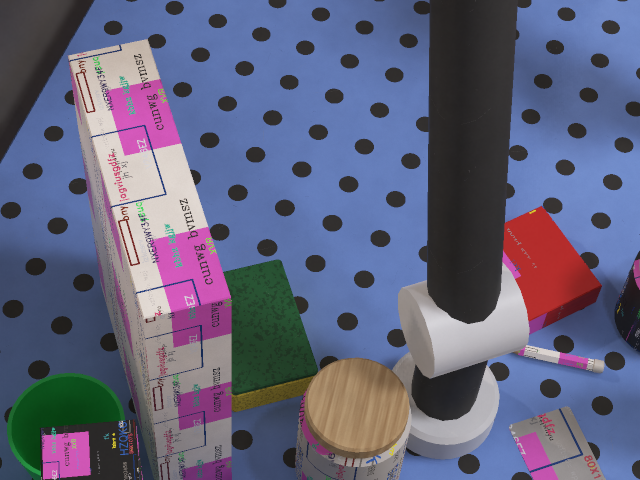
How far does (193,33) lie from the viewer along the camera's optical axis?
1410 millimetres

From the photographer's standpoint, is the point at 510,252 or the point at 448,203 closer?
the point at 448,203

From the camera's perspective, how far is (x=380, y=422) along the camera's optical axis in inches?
42.49

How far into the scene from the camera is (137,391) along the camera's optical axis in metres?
1.118

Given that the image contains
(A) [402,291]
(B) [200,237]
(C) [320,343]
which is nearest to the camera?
(B) [200,237]

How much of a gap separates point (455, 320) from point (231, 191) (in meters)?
0.330

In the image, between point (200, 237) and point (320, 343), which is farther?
point (320, 343)

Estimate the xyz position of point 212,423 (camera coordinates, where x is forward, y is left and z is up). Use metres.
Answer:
(1.055, 0.074, -0.127)

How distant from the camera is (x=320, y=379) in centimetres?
109.5

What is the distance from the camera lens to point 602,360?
1246 millimetres

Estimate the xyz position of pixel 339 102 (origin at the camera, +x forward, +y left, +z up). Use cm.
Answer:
(137.5, -1.8, 12.4)

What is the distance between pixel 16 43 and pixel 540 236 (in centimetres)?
49.5

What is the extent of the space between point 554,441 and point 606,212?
0.750 feet

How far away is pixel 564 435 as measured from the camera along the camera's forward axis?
120.7 cm

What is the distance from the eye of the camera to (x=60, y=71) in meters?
1.379

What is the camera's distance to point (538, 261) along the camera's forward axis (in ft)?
4.135

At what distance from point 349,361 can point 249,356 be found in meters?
0.116

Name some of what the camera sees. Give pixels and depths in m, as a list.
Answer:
- pencil (562, 358): 1.234 m
- jar (353, 423): 1.078 m
